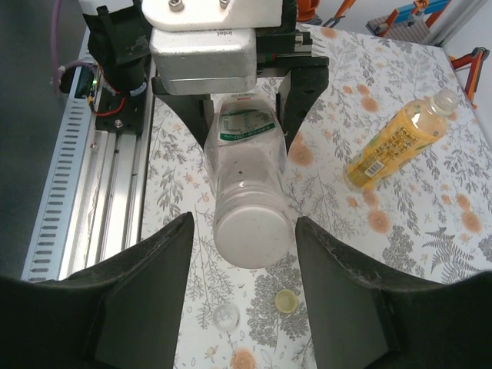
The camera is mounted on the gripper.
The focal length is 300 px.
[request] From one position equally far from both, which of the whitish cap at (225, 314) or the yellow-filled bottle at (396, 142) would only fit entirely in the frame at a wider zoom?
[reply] The yellow-filled bottle.
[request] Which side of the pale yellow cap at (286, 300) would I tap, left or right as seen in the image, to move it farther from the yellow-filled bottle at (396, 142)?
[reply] Right.
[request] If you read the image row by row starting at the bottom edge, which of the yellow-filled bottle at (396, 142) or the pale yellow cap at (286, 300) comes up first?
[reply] The pale yellow cap.
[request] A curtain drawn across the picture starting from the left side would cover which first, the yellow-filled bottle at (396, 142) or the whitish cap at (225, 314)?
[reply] The whitish cap.
